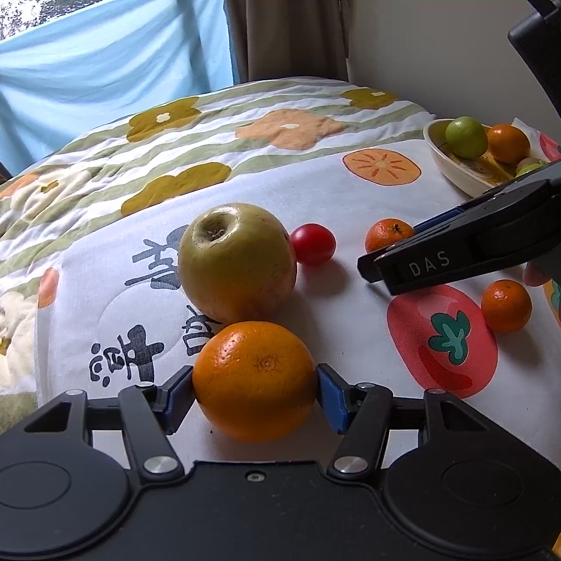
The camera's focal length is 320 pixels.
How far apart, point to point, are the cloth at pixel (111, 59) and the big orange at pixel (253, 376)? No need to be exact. ~154 cm
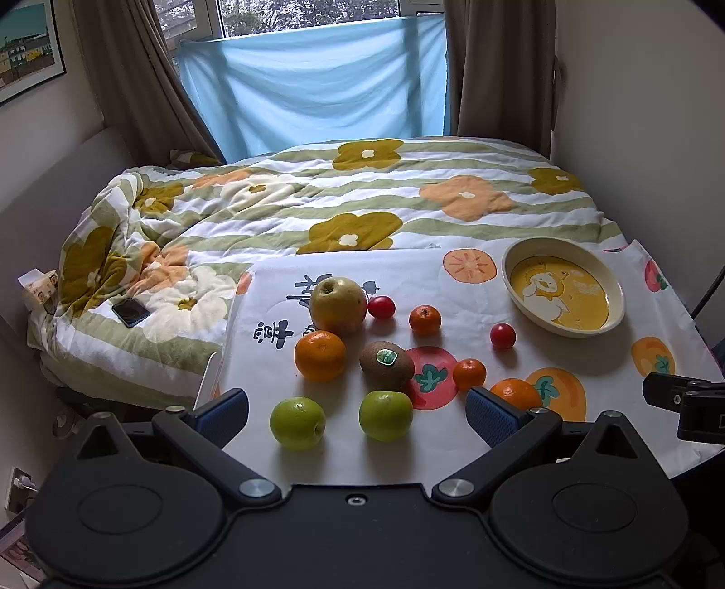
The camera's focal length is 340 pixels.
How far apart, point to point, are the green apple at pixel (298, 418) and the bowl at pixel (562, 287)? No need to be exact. ~41 cm
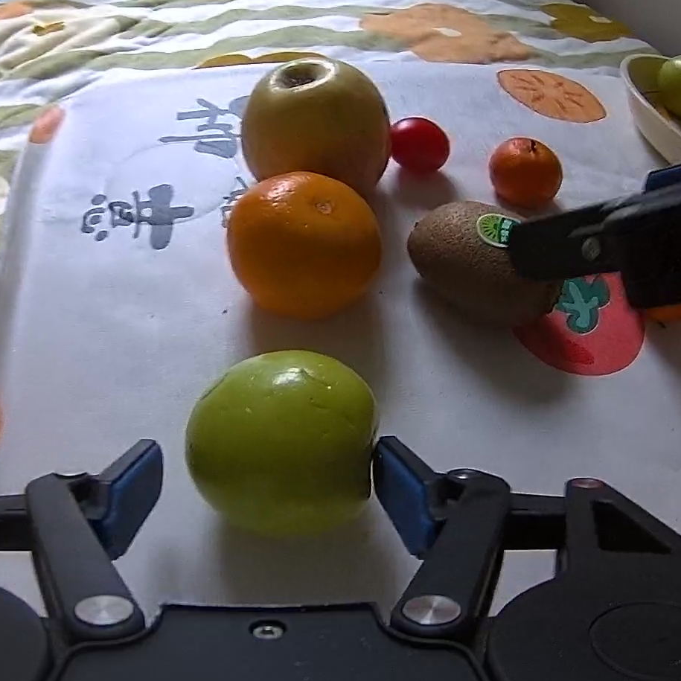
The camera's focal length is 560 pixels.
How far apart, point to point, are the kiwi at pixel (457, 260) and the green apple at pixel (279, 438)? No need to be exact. ~11 cm
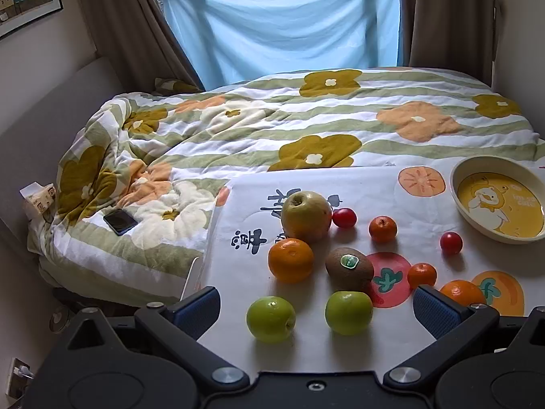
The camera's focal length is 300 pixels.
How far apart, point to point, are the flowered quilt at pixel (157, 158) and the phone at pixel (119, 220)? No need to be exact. ~32 cm
